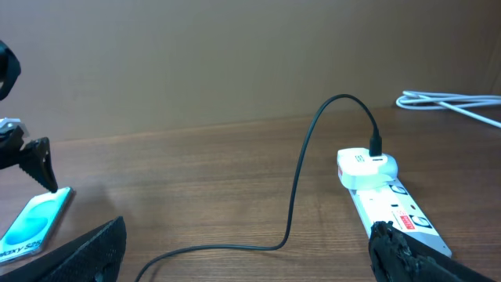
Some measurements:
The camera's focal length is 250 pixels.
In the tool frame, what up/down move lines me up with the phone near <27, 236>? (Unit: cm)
20.3 centimeters down
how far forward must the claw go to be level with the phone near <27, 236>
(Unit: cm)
about 19.6 centimeters
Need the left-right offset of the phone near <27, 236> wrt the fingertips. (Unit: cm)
31.7 centimeters left
